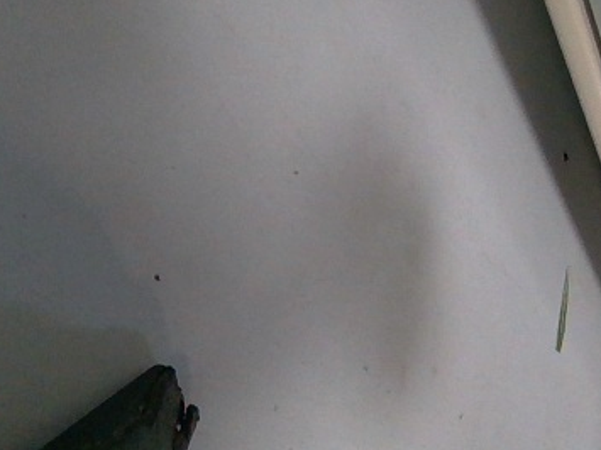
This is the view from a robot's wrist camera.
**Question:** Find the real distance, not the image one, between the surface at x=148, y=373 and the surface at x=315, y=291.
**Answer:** about 4.5 centimeters

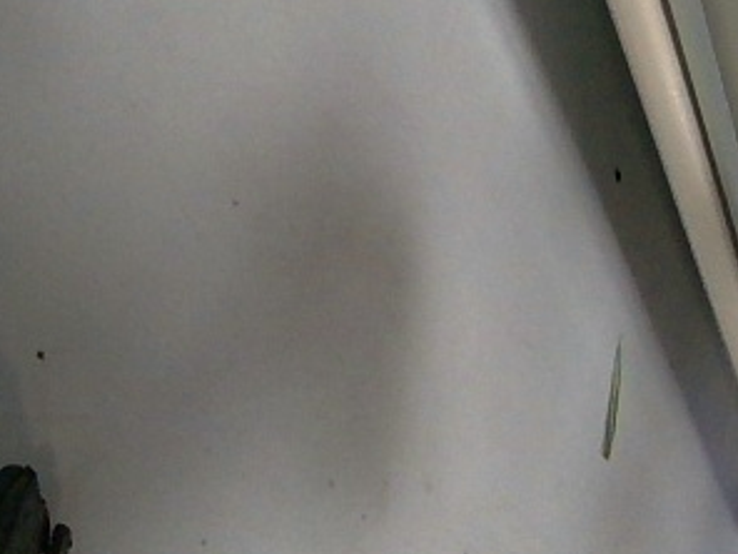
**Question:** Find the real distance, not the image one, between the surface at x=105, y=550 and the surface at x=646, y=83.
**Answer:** about 12.3 centimeters

